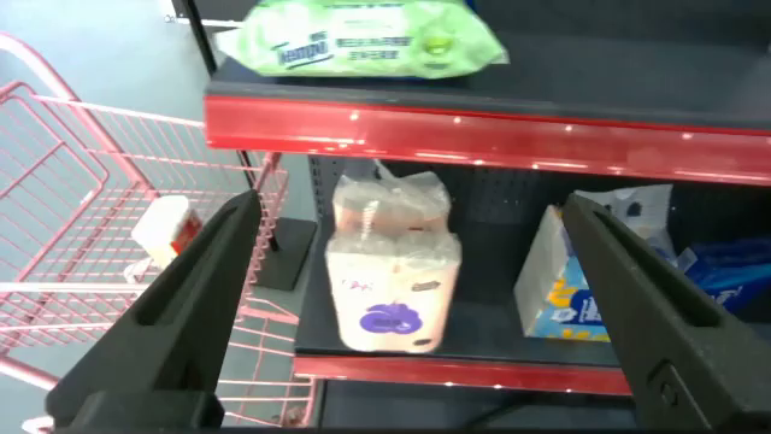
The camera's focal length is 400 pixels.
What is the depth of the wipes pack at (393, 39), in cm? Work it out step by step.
Real size ≈ 19.3 cm
Edges: (216, 39), (495, 39)
Size in the image = 495 − 216 = 279 px
Distance = focal length × real size ÷ size in the image = 400 × 19.3 ÷ 279 = 27.7 cm
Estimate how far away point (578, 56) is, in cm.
35.7
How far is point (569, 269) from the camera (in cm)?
49.2
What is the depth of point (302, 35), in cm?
27.6
